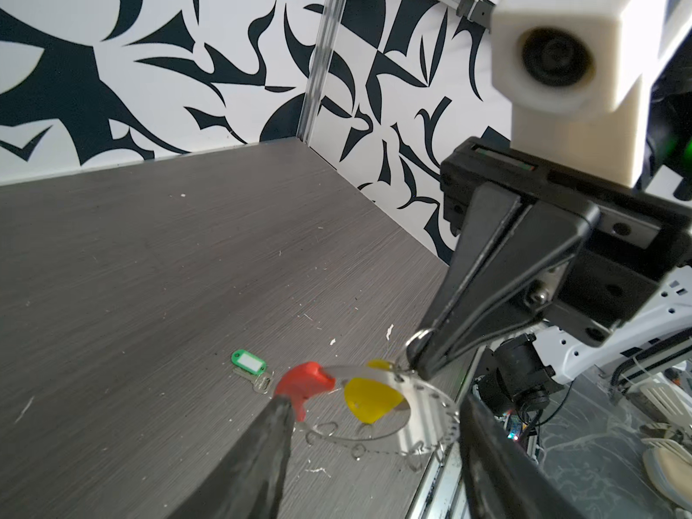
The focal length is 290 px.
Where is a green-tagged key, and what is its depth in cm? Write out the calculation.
Location: (253, 364)
Edge pixels: (232, 353), (264, 370)
Size in the image = √((264 - 232)² + (370 - 353)²) = 36 px
Actual size ≈ 4.9 cm
Depth = focal length × actual size / size in the image = 290 × 4.9 / 36 = 39.5 cm
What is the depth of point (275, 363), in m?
0.415
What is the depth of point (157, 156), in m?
0.618
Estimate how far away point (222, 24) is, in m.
0.570
